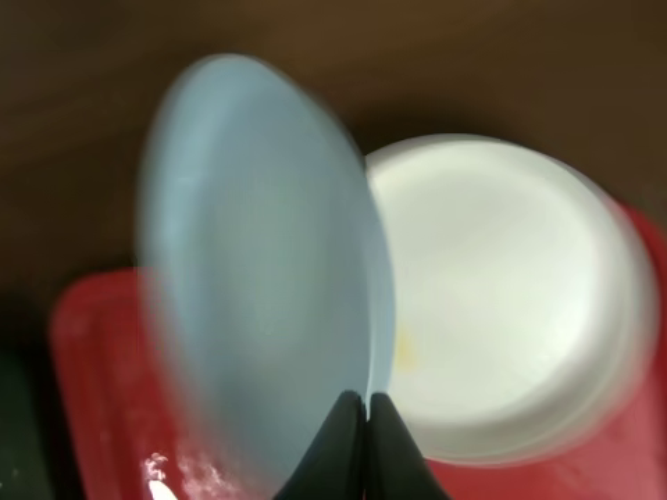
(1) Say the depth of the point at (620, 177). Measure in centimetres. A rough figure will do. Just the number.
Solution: 24
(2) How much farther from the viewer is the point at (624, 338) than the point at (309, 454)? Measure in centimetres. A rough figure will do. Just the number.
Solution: 18
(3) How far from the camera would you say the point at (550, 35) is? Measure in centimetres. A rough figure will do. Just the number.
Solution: 25
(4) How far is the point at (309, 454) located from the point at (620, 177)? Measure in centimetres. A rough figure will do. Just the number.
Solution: 25
